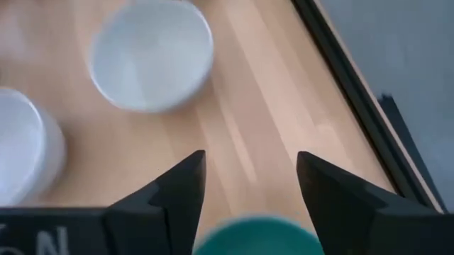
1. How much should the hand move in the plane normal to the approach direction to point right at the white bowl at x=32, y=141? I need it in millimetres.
It's 275 mm left and 72 mm down.
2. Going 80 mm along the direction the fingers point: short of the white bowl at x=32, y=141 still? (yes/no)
yes
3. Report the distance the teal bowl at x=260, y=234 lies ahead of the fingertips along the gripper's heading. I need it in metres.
That'd be 0.086 m.
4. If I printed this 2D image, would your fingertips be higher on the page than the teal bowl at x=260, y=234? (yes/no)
Yes.
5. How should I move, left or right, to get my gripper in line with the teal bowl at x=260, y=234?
I'd say right.
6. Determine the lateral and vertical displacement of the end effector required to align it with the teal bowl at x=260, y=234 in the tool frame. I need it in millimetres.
Move 25 mm right and 132 mm down.
